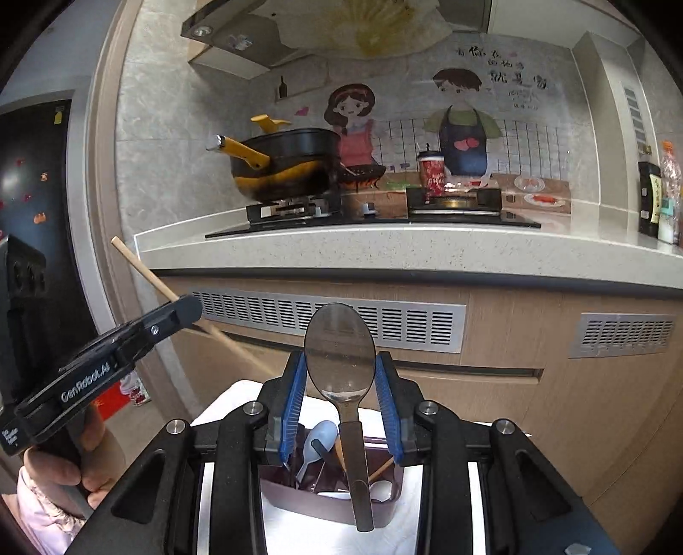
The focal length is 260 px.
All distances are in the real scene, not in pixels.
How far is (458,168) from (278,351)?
0.764 m

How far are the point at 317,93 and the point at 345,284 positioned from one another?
85.2cm

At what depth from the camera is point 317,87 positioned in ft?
2.587

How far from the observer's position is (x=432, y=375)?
0.399 m

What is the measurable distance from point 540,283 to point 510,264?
2.72 inches

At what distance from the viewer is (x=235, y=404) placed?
487 mm

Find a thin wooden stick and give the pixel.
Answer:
[146,271]

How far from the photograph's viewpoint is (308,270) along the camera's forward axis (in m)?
0.415

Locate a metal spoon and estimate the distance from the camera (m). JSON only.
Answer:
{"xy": [340, 354], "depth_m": 0.134}

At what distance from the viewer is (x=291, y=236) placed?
37.5cm

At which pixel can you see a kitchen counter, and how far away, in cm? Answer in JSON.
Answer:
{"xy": [384, 247], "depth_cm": 32.8}

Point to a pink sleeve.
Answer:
(44, 514)

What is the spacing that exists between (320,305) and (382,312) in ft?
0.337

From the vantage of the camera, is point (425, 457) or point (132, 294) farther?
point (132, 294)

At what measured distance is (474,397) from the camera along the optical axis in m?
0.376

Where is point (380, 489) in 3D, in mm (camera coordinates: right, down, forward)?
(50, 250, 258)

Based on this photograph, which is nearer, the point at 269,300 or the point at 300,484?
the point at 300,484

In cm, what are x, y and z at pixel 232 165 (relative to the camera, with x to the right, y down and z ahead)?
(-28.4, -32.9, 59.8)

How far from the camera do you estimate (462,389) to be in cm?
38.1

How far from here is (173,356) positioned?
0.712 meters

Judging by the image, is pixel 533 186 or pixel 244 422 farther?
pixel 533 186

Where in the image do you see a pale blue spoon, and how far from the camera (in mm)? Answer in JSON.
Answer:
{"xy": [325, 430], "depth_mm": 288}

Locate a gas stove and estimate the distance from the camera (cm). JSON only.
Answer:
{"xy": [295, 209], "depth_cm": 68.3}
